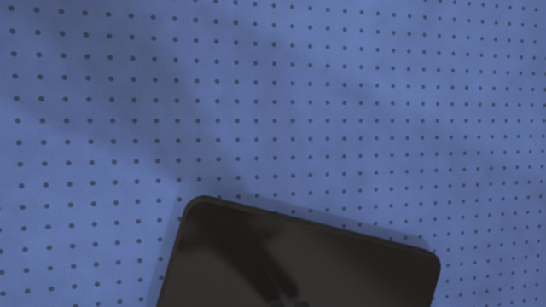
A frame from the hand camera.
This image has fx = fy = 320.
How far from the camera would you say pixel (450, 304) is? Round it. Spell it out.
Nineteen centimetres.
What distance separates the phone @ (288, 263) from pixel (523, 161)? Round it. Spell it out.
Sixteen centimetres.
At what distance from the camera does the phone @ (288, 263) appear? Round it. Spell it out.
Sixteen centimetres.
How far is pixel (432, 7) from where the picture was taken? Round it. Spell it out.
Eighteen centimetres.
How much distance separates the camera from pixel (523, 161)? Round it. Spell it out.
Nineteen centimetres.
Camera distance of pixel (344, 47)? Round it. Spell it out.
Seventeen centimetres.
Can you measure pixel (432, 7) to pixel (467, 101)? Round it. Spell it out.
Six centimetres.
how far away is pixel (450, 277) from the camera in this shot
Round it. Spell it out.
Nineteen centimetres.
